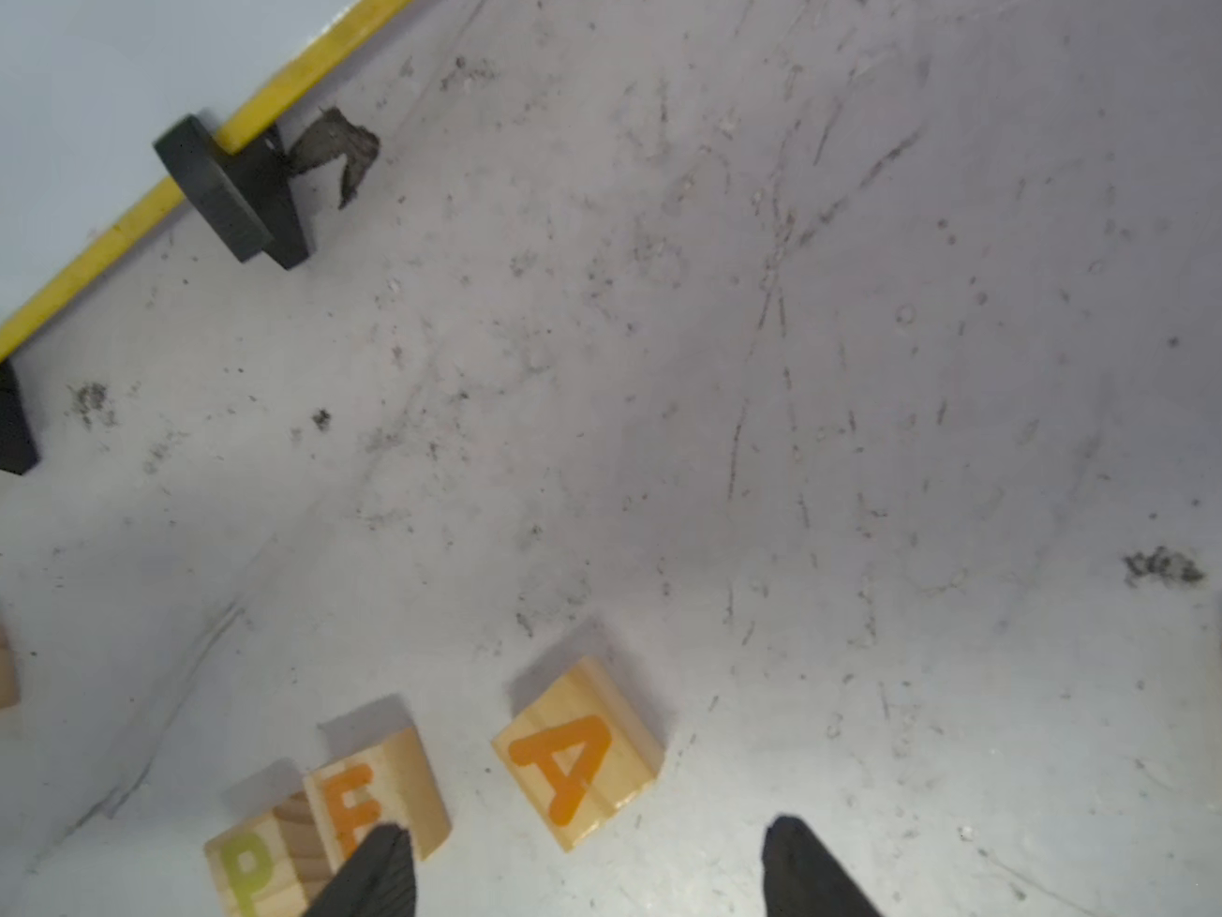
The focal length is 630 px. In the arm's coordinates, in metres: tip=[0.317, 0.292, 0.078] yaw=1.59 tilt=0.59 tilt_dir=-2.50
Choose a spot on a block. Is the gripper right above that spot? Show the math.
Block: at (582, 756)
Going straight down, the gripper lands at: (678, 721)
Error right in the image ~ -0.019 m
Error up in the image ~ -0.006 m
Image right, in the arm's axes = (cos(yaw), sin(yaw)) = (cos(1.59), sin(1.59)) = (-0.019, 1.000)
Image up, in the arm's axes = (-sin(yaw), cos(yaw)) = (-1.000, -0.019)
Move = error right * image right + error up * image up = -0.019 * (-0.019, 1.000) + (-0.006) * (-1.000, -0.019) = (0.006, -0.019) m
Goal = tip + move = (0.317, 0.292) + (0.006, -0.019) = (0.323, 0.273) m
Length of the move = sqrt(0.006**2 + (-0.019)**2) = 0.01992 m
Lined up (within 0.02 m)? 0.01992 < 0.02, so yes
